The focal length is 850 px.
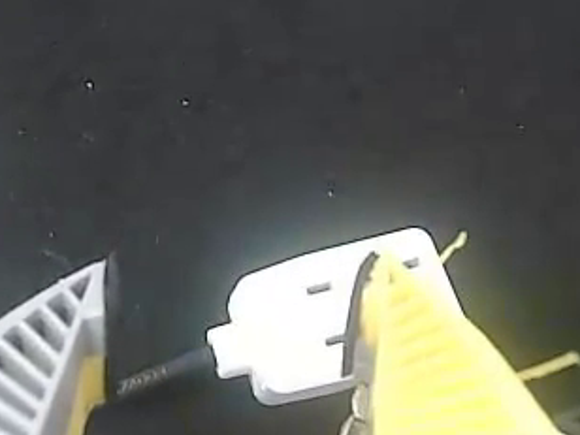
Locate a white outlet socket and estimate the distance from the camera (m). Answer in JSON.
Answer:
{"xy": [300, 315], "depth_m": 0.197}

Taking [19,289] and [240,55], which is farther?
[240,55]

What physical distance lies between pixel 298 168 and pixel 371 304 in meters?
0.137

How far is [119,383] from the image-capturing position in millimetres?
199

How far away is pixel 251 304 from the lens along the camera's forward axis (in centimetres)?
19.7

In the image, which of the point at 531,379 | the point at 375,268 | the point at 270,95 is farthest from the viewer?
the point at 270,95

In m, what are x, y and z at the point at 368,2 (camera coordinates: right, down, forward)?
(0.025, -0.069, 0.276)

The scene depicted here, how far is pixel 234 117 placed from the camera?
0.242 m

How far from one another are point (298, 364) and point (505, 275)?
74 mm

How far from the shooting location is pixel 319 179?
0.238 meters

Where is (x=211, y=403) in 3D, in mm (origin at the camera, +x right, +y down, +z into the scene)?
(-18, 43, 203)

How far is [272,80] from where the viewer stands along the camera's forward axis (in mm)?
252

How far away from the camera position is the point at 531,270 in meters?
0.241

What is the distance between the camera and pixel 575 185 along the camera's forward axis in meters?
0.259

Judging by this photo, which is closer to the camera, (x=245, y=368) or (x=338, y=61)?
(x=245, y=368)

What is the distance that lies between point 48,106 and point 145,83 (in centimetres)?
2.9

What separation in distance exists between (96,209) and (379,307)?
0.424 ft

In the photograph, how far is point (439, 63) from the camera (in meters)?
0.271
